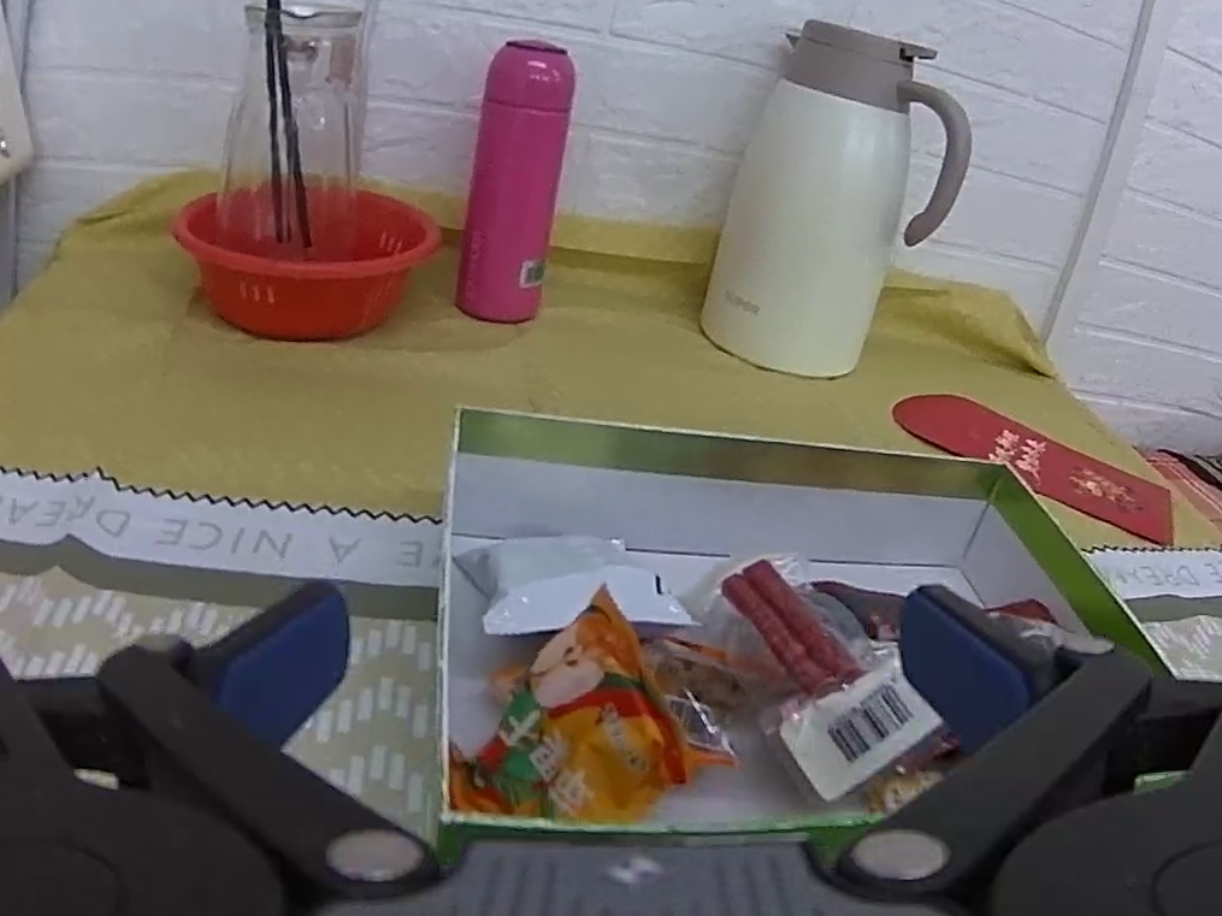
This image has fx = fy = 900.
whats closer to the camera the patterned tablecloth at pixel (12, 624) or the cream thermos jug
patterned tablecloth
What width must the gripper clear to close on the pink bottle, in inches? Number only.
2.4
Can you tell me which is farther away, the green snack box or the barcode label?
green snack box
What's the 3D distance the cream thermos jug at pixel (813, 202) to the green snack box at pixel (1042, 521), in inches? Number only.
11.8
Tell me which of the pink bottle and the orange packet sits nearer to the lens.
orange packet
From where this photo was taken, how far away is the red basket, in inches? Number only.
19.4
